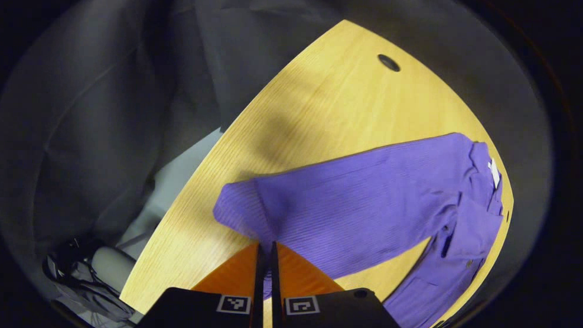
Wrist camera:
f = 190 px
[INFO] far object the surface at 297,67 vs the surface at 220,141: surface at 297,67
[INFO] camera-to-surface at 179,43 distance (m): 0.378
[INFO] true distance the surface at 179,43 to the surface at 220,141 (m): 0.491
[INFO] the surface at 144,266 distance to camera (m): 0.128
[INFO] nearer to lens (the surface at 162,90 / the surface at 183,285): surface at 183,285
